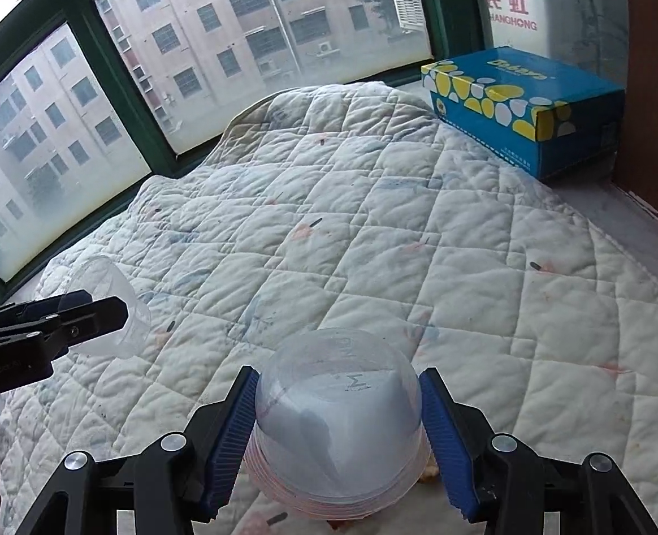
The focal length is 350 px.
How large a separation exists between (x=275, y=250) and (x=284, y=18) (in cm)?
46.3

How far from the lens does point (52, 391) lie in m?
0.32

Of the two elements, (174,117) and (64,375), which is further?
(174,117)

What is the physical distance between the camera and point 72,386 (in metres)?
0.31

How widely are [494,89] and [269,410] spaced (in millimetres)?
352

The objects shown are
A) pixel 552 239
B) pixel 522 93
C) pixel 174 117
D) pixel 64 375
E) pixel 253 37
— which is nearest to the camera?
pixel 552 239

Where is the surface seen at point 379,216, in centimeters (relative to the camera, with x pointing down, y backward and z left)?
(-4.9, -33.1, -4.8)

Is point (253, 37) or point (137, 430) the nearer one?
point (137, 430)

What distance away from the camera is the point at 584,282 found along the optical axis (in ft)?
0.69

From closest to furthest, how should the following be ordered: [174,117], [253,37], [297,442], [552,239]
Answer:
[297,442] < [552,239] < [253,37] < [174,117]

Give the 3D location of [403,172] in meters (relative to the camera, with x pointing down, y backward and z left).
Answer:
(-0.106, -0.369, -0.081)

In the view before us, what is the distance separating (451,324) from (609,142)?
297mm

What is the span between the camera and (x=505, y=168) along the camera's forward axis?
32.2 cm

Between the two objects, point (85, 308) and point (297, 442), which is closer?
point (297, 442)

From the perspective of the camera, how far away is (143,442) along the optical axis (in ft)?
0.78

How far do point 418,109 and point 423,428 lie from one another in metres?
0.44

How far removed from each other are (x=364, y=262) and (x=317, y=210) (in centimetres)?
10.3

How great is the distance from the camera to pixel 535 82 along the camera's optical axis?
0.941 feet

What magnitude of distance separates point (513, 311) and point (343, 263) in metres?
0.15

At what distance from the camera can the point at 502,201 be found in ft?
0.97

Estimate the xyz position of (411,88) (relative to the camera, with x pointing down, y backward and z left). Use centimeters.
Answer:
(-33.9, -58.2, -15.2)

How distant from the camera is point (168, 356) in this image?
0.968ft

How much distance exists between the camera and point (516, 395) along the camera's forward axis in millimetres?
181
